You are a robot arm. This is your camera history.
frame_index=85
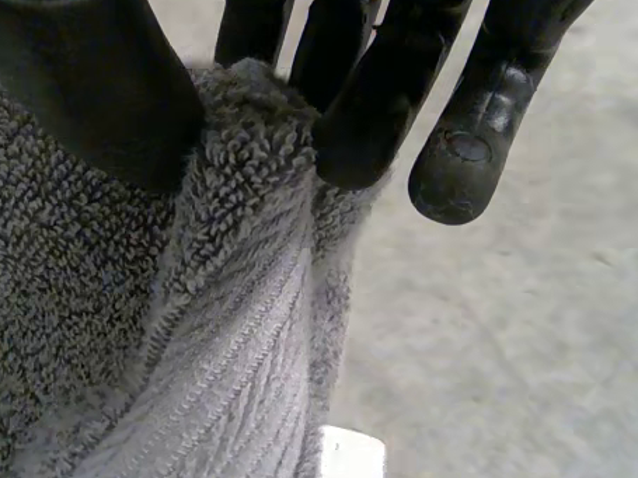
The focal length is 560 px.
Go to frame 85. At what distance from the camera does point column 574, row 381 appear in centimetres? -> Along the camera's viewing axis, point column 574, row 381 is 62.4 centimetres out.
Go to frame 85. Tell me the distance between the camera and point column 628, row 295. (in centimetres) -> Point column 628, row 295 has a depth from the camera of 61.2 centimetres.
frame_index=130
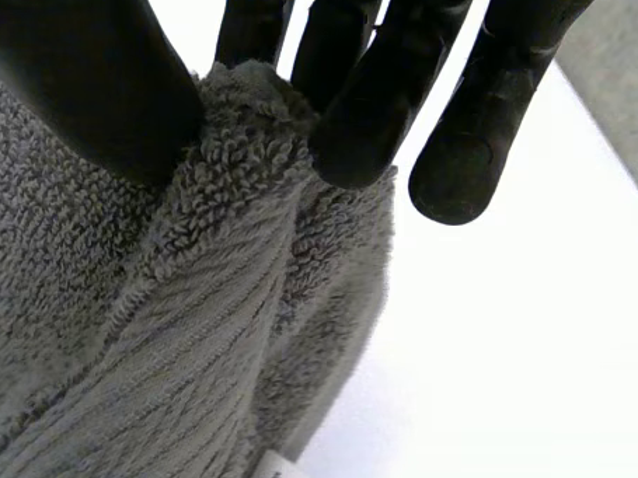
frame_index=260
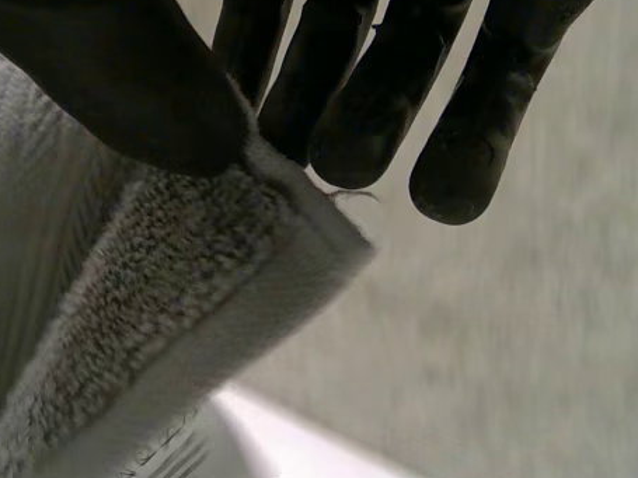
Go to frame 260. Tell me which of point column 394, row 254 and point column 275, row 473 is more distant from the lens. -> Comparing point column 275, row 473 and point column 394, row 254, the more distant object is point column 394, row 254.
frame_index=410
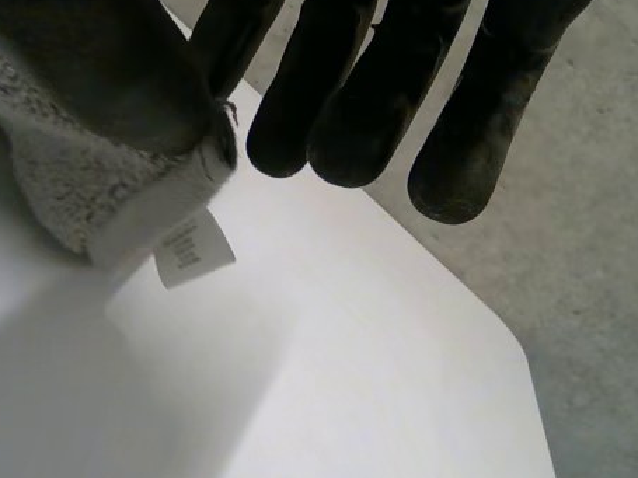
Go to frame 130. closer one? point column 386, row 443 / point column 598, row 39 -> From the camera's viewpoint, the closer of point column 386, row 443 and point column 598, row 39 is point column 386, row 443.
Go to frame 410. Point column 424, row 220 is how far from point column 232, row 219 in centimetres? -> In the real scene, point column 232, row 219 and point column 424, row 220 are separated by 34.2 centimetres, point to point.
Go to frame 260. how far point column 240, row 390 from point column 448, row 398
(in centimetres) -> The vector from point column 240, row 390 to point column 448, row 398 has a length of 21.7 centimetres.
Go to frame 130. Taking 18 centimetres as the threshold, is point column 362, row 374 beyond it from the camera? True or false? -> true
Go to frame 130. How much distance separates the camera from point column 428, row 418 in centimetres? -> The range from the camera to point column 428, row 418 is 30.0 centimetres.
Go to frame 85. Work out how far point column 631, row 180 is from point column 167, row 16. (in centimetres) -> Point column 167, row 16 lies at a distance from point column 631, row 180 of about 58.0 centimetres.
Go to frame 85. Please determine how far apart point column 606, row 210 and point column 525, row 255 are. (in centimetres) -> In the real scene, point column 606, row 210 and point column 525, row 255 are separated by 9.6 centimetres, point to point.
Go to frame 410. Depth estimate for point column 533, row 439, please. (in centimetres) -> The camera sees point column 533, row 439 at a depth of 48.8 centimetres.
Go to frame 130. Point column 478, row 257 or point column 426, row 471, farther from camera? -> Of point column 478, row 257 and point column 426, row 471, the camera is farther from point column 478, row 257.
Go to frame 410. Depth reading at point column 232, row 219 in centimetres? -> The camera depth at point column 232, row 219 is 37.4 centimetres.
